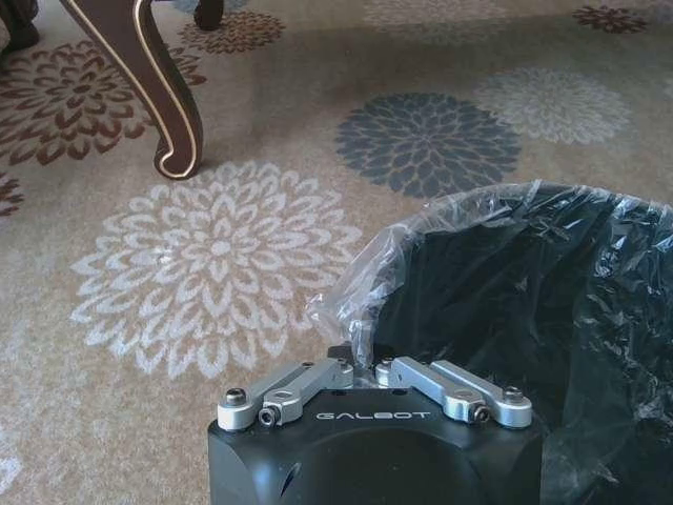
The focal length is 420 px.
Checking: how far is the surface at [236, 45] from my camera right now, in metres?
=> 1.152 metres
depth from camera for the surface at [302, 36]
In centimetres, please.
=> 118.9 centimetres
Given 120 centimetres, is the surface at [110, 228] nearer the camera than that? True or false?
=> True
